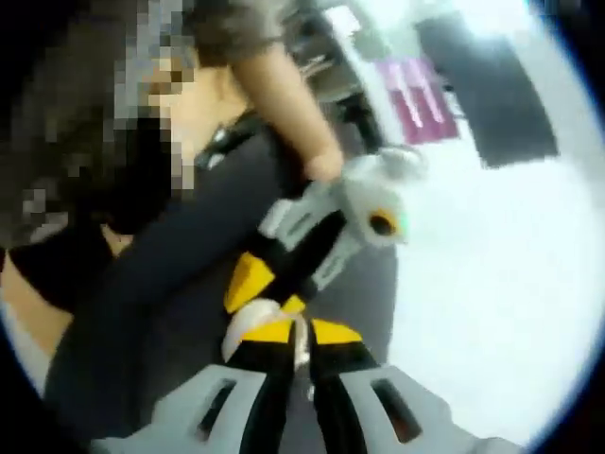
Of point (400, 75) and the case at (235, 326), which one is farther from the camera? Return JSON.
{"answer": "point (400, 75)"}
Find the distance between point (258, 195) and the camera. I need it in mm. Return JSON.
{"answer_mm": 195}
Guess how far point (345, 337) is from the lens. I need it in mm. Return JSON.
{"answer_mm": 83}
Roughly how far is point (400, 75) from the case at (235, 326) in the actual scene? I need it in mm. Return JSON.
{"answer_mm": 805}
